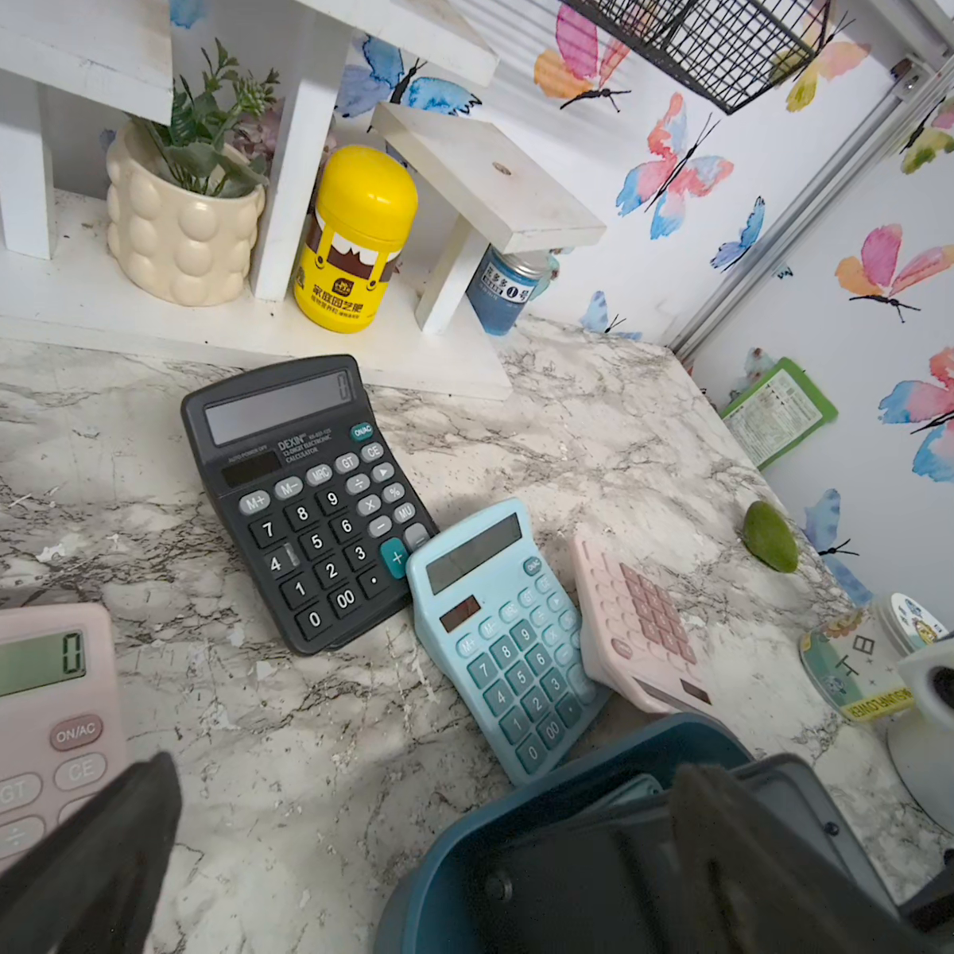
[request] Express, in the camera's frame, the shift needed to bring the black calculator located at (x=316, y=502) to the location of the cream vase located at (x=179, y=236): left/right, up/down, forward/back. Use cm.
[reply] left 10.0 centimetres / up 16.4 centimetres / forward 4.4 centimetres
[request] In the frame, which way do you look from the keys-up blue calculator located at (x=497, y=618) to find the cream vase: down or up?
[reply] up
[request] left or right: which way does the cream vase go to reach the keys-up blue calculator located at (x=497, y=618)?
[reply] right
